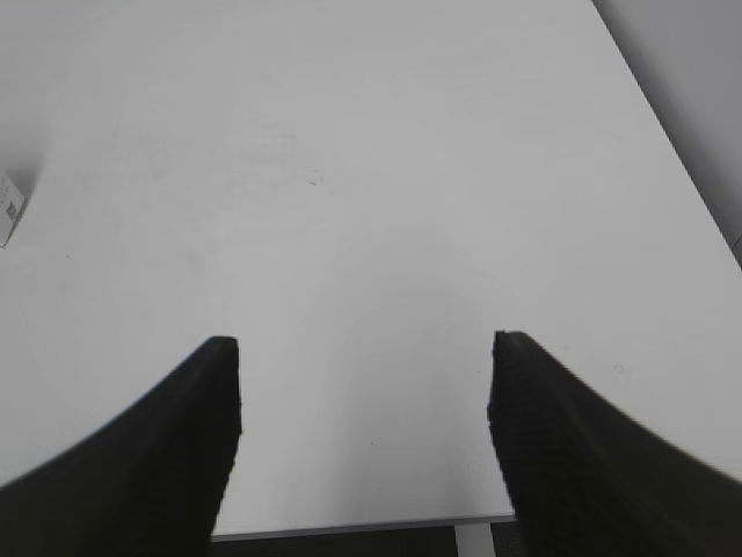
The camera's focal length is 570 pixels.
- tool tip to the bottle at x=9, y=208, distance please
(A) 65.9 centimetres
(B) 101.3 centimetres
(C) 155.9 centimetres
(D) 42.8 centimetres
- D
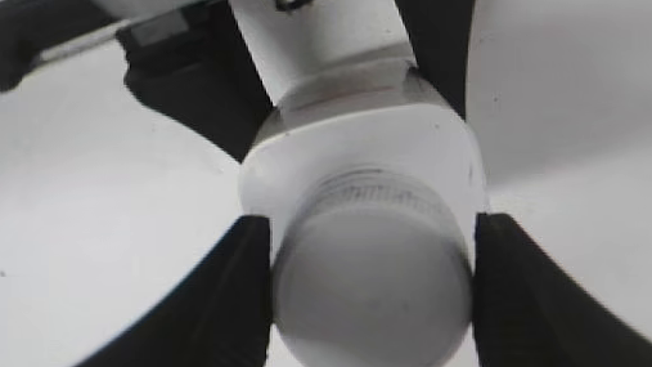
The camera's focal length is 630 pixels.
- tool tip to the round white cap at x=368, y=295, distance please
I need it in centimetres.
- 0.8 centimetres
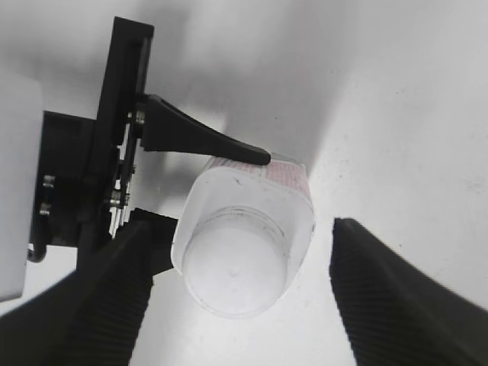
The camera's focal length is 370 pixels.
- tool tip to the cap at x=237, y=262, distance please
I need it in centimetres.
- 1.5 centimetres
